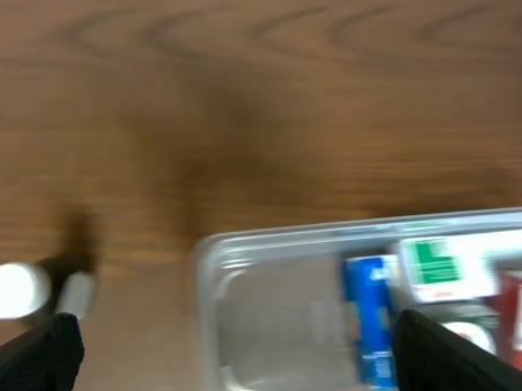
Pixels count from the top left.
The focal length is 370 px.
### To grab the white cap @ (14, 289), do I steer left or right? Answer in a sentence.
In this image, the white cap @ (14, 289) sits on the gripper's left.

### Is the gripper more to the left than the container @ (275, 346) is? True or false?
true

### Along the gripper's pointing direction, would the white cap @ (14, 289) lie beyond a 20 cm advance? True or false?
false

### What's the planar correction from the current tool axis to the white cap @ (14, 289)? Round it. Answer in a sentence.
In gripper coordinates, pointing the fingers straight at the white cap @ (14, 289) calls for a shift of 12 cm left and 6 cm down.

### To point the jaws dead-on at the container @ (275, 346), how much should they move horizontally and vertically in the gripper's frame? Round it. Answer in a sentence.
Aligning the claw with the container @ (275, 346) in the end effector's frame takes 4 cm right and 17 cm down.

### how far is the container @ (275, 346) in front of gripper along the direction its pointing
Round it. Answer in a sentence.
For the fingertips to be even with the container @ (275, 346), the arm must advance 15 cm.

